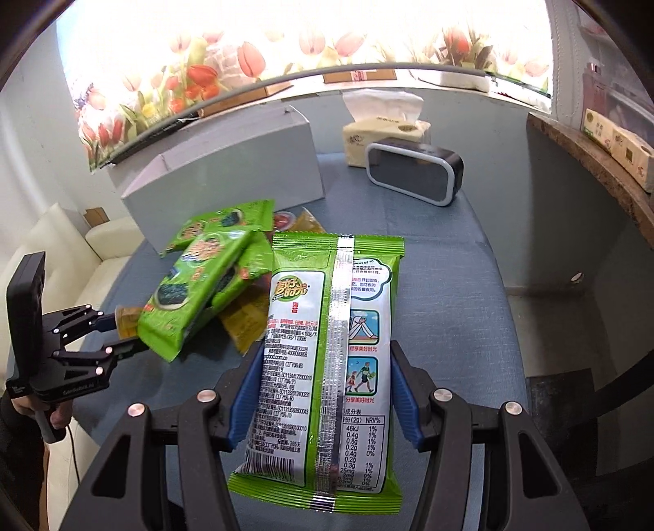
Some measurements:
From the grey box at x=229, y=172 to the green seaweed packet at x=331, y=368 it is 289 millimetres.
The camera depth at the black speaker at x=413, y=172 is 294 millimetres.
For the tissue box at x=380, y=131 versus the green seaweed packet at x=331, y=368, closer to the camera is the green seaweed packet.
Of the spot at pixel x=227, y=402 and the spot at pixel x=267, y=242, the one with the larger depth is the spot at pixel x=267, y=242.
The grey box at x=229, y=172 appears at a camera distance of 290 millimetres.
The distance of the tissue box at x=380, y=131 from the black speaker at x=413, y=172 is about 100 millimetres.
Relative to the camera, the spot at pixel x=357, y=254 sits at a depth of 129 millimetres.
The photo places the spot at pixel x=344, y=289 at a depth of 118 millimetres.
